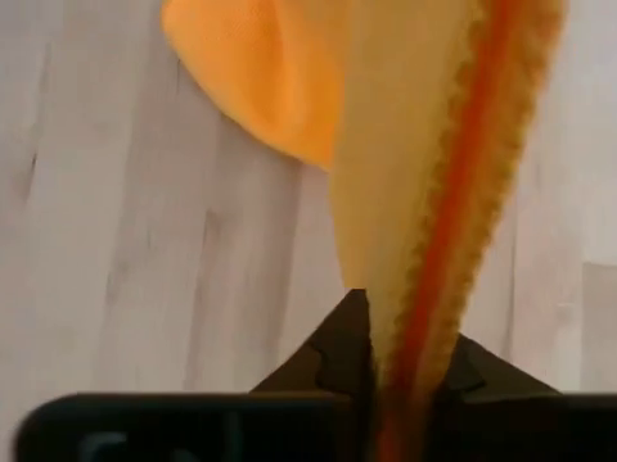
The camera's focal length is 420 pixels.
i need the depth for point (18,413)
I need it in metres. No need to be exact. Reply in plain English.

0.22 metres, roughly.

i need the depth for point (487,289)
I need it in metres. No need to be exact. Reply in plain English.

0.24 metres, roughly.

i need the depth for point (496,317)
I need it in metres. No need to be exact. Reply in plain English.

0.24 metres, roughly.

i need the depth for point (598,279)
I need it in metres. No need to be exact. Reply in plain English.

0.25 metres, roughly.

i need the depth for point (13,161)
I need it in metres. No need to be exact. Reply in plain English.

0.23 metres, roughly.

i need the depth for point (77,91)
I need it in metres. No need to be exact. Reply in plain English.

0.24 metres, roughly.

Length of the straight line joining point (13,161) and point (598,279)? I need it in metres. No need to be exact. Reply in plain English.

Approximately 0.34 metres.

